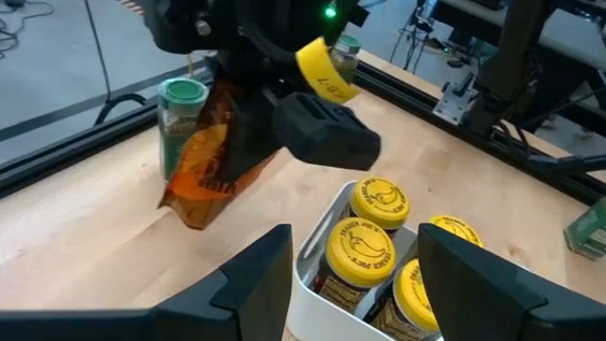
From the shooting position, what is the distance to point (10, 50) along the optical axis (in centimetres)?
187.2

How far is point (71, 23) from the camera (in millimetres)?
2222

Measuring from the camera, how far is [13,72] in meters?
1.750

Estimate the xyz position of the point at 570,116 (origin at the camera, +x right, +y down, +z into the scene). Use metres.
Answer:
(0.637, -0.129, 0.798)

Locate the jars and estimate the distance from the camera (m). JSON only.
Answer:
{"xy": [365, 250], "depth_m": 0.230}

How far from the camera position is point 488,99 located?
0.577m

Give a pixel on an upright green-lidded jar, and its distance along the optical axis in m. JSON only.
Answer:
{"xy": [179, 126], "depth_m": 0.328}

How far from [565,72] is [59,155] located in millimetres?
956

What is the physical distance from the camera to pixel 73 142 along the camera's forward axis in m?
0.369

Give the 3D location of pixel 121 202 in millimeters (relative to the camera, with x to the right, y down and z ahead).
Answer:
(-177, 32, 347)

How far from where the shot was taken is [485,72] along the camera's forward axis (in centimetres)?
53.7

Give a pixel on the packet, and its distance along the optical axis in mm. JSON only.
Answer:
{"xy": [205, 162], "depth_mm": 237}

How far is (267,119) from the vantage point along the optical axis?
0.674ft

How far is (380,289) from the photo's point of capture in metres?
0.275

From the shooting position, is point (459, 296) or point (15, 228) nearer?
point (459, 296)

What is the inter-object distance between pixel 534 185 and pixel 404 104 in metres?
0.262

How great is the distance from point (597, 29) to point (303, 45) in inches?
48.50

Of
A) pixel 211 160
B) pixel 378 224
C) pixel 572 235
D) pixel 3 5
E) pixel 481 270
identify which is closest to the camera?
pixel 481 270

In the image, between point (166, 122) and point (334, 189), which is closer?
point (166, 122)

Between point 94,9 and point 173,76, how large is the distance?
0.928 m
